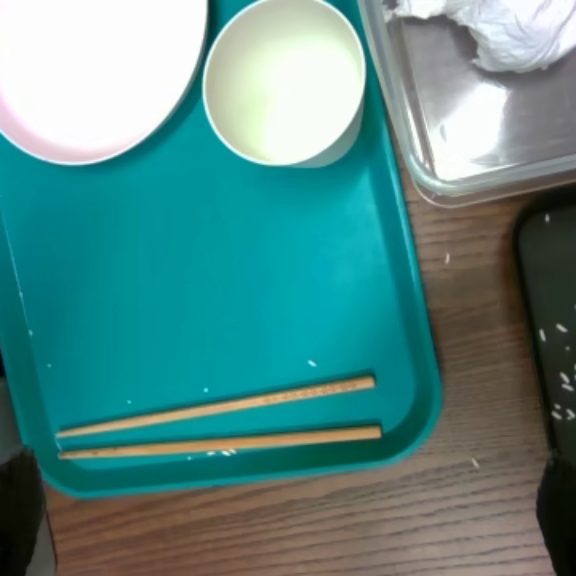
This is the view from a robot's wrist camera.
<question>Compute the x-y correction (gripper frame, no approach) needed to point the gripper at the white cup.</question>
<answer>0.003 metres left, then 0.062 metres up</answer>
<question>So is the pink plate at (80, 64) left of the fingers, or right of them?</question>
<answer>Left</answer>
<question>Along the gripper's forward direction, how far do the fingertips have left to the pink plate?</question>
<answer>0.313 metres</answer>
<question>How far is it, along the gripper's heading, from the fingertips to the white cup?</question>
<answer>0.189 metres</answer>
